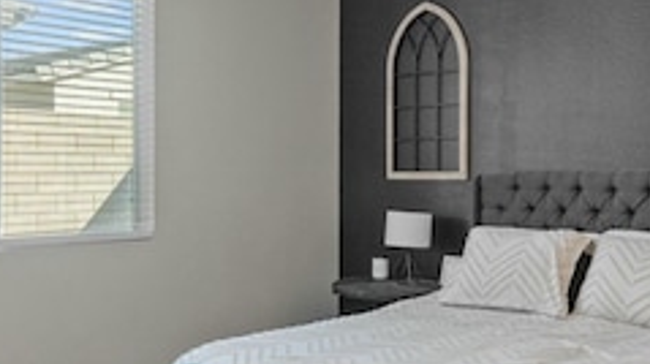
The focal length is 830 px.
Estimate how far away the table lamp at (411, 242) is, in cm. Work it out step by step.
Opposite edges: (411, 211), (411, 278)
True size ≈ 38.0 cm
Size in pixels = 278 - 211 = 67 px
Depth = focal length * true size / size in pixels = 830 * 38.0 / 67 = 470.7 cm
